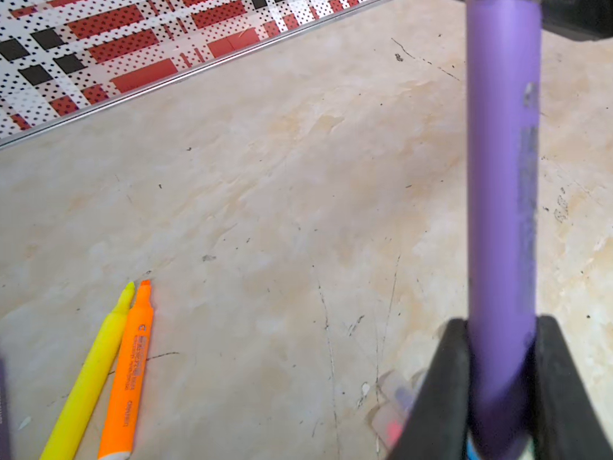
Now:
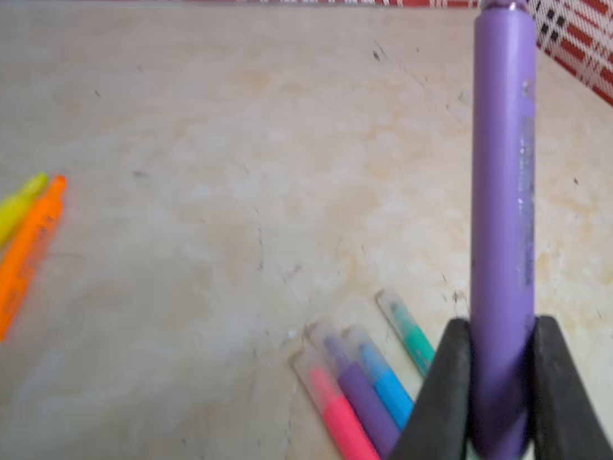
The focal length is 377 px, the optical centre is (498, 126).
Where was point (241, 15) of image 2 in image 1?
[266, 57]
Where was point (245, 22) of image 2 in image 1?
[270, 64]
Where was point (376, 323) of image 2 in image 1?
hidden
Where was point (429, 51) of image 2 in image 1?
[451, 31]
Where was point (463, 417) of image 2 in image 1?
on the gripper
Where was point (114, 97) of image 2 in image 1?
[173, 185]
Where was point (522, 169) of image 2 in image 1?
moved
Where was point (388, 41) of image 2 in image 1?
[408, 35]
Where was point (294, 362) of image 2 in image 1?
[371, 419]
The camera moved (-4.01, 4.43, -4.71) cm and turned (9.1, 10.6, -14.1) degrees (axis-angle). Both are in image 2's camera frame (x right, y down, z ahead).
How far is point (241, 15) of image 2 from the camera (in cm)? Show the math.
Match in image 1: (266, 57)
Lens distortion: small, but non-square pixels can throw off triangulation
Estimated depth ≈ 52.2 cm
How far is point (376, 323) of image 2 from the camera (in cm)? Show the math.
Match in image 1: hidden, so can't triangulate
Estimated depth ≈ 28.5 cm
